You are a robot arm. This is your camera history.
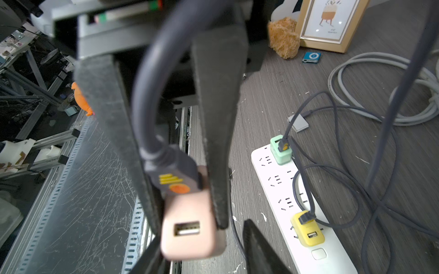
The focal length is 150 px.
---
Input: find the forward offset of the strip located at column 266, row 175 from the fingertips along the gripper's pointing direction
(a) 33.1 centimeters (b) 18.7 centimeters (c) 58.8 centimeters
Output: b
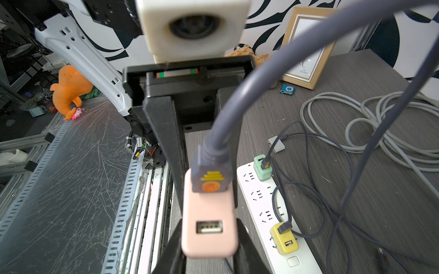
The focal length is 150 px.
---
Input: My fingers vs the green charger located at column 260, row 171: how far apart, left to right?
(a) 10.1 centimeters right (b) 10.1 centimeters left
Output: a
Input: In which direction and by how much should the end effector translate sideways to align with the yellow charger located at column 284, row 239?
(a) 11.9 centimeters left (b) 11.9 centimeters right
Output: b
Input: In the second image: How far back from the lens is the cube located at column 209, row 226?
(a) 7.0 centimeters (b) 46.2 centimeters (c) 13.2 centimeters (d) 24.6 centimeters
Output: a
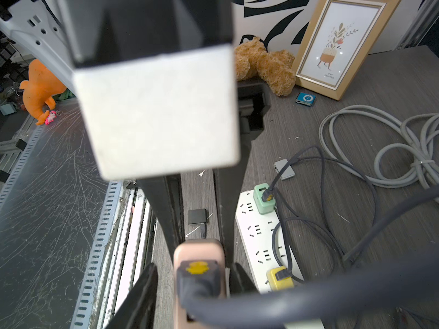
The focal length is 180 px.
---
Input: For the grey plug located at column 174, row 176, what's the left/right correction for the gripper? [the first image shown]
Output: 1.6 centimeters left
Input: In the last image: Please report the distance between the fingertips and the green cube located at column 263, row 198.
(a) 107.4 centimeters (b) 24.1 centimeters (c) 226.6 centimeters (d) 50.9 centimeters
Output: b
